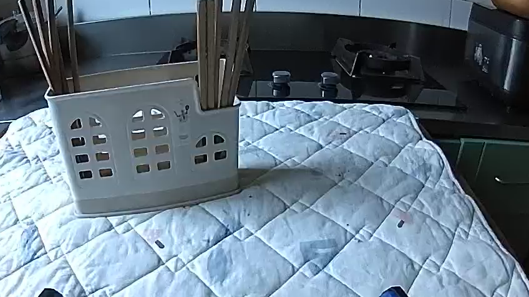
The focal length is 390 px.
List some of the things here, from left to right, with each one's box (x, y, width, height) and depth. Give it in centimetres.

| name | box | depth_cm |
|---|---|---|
| white plastic utensil holder | [46, 62, 193, 155] | 38.1 |
| black gas stove | [237, 39, 229, 71] | 86.8 |

